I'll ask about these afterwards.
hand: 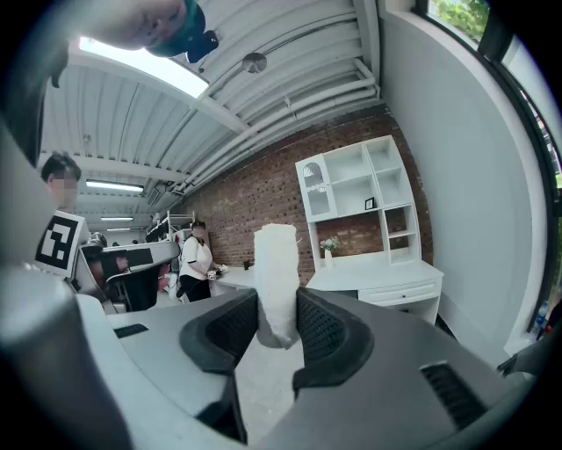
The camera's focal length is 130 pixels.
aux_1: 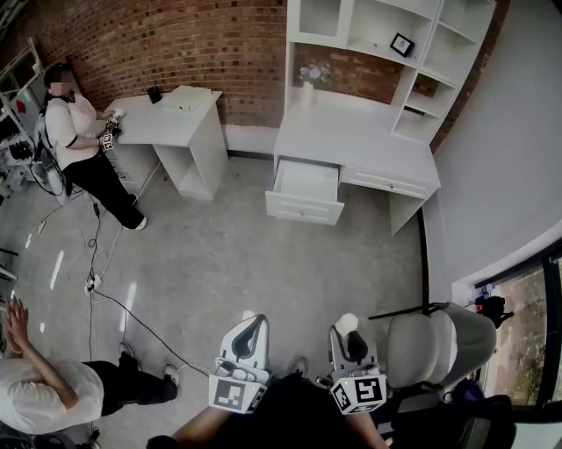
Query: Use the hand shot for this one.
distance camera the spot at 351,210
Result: It's 1.29 m away.
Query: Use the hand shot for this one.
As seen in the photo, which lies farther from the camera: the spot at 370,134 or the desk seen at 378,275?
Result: the spot at 370,134
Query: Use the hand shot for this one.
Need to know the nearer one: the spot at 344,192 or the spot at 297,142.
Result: The spot at 344,192 is closer.
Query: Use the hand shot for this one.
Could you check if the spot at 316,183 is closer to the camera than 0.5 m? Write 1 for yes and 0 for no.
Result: 0
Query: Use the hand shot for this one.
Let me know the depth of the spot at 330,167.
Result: Somewhere near 1.38 m.
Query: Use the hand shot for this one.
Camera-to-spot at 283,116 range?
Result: Looks like 1.28 m.
